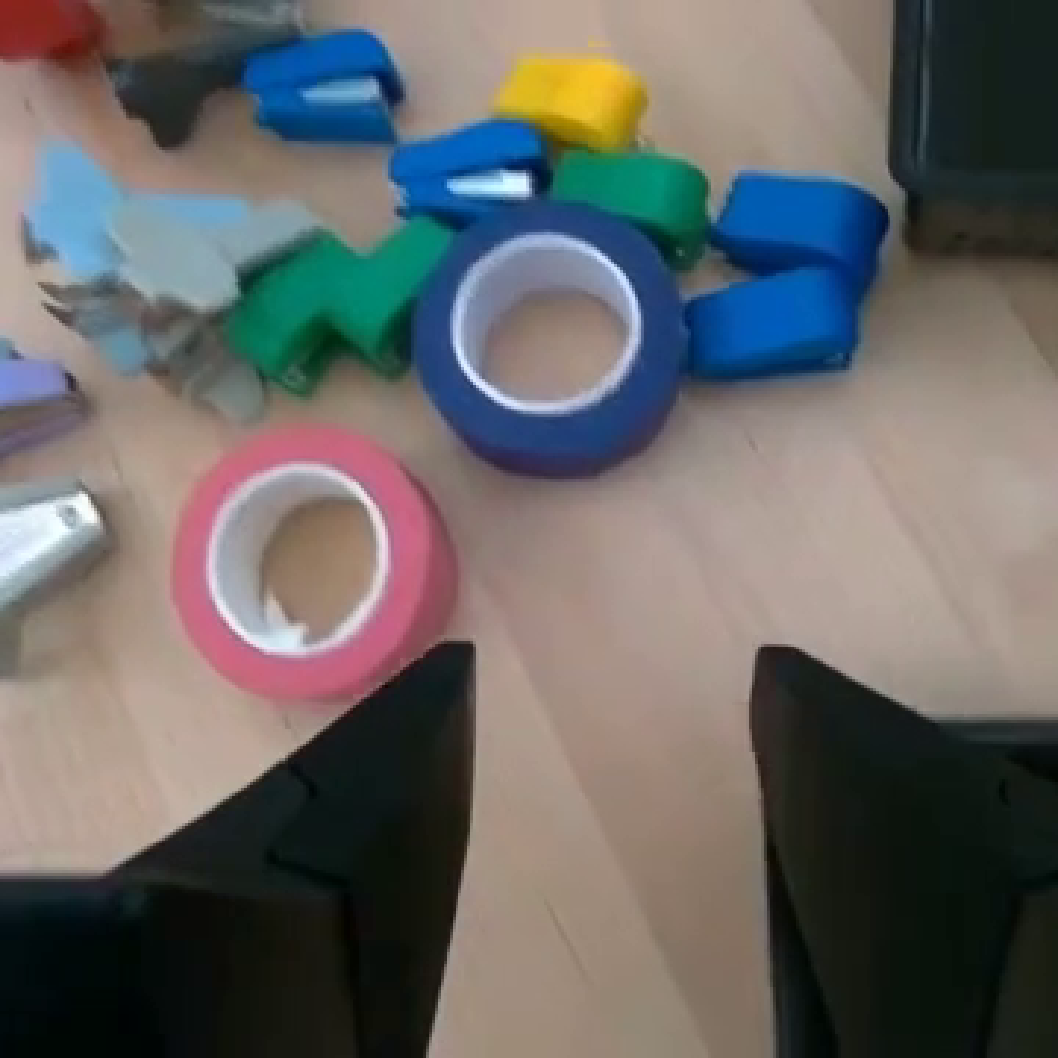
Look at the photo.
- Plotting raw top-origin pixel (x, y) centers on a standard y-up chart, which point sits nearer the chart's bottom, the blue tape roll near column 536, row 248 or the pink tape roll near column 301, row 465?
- The blue tape roll.
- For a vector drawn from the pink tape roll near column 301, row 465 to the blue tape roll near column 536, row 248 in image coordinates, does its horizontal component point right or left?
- Right.
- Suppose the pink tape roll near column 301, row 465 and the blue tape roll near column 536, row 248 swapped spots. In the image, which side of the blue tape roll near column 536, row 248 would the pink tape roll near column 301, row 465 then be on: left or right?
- Right.
